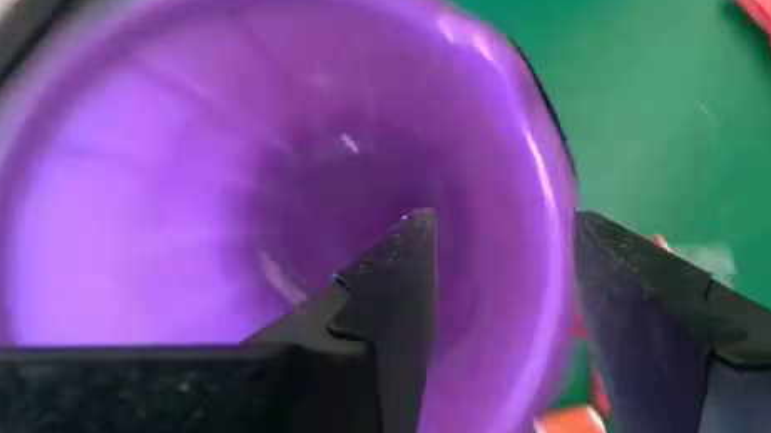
(1) How far forward, along the gripper's axis, is the purple cup seen at (255, 169) from the tips of the jaws? Roughly is fine.
Solution: 14 cm.
(2) How far do I shift left or right to line up with the purple cup seen at (255, 169)? Roughly is fine.
Solution: Left 11 cm.
